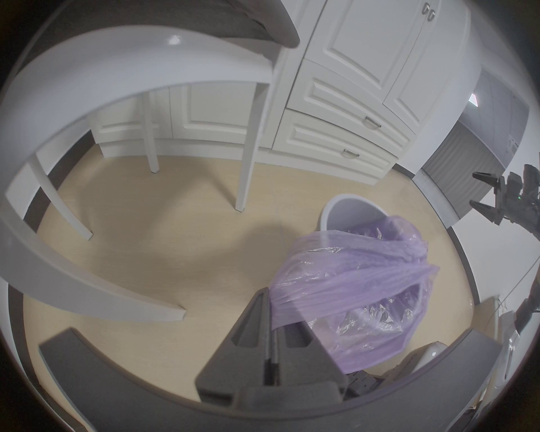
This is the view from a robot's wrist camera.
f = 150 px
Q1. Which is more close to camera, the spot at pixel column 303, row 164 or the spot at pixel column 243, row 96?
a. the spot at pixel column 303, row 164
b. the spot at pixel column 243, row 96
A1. b.

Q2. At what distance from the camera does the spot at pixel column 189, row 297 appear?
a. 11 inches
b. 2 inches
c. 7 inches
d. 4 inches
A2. a.

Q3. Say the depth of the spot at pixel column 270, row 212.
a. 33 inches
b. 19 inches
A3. b.

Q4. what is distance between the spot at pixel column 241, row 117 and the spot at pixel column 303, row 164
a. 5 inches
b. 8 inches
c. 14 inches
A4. c.

